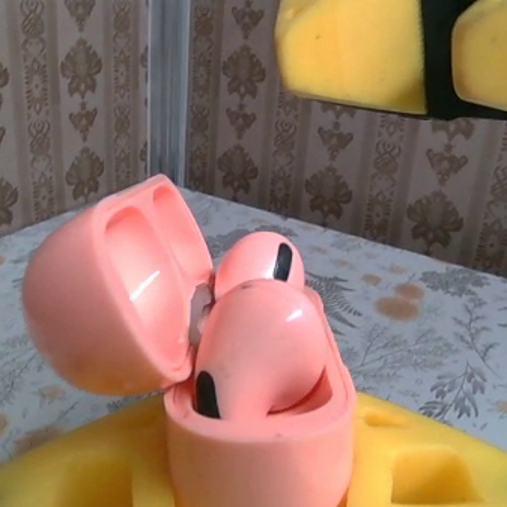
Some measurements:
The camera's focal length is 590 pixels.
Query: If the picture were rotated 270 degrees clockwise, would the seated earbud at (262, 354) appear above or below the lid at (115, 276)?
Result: above
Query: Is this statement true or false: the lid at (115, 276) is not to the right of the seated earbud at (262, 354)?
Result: true
